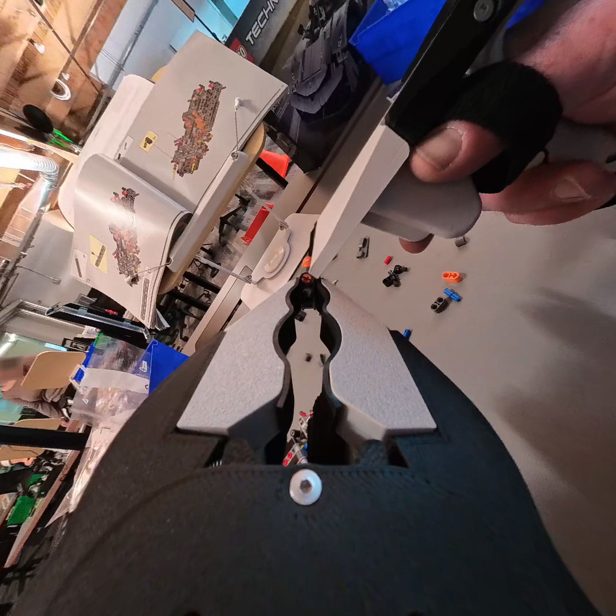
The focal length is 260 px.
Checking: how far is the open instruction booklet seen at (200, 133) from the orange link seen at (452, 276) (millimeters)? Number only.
420

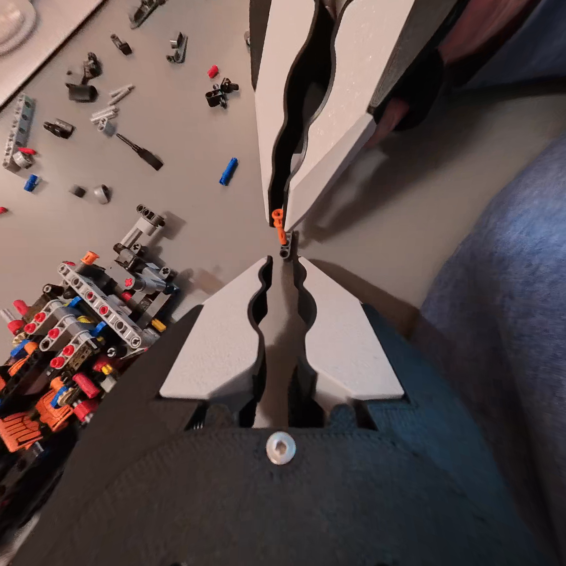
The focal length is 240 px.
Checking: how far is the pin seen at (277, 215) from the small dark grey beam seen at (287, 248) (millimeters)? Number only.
34

